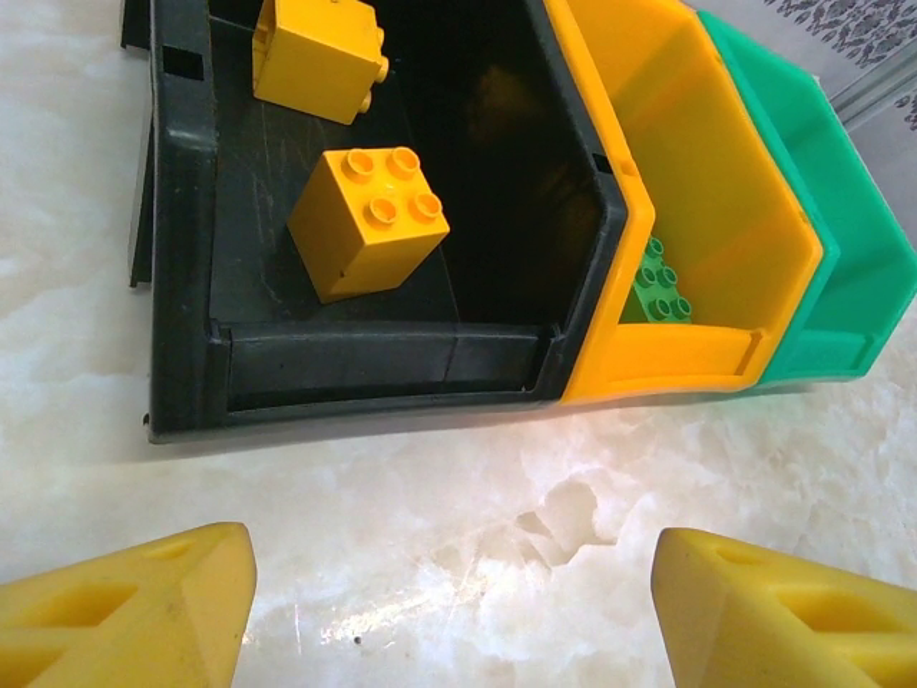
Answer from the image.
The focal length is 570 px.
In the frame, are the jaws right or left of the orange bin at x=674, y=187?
left

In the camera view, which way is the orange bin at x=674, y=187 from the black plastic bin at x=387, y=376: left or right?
right

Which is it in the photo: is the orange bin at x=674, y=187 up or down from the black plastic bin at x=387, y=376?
up

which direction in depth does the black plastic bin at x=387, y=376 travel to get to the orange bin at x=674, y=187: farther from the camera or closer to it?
farther

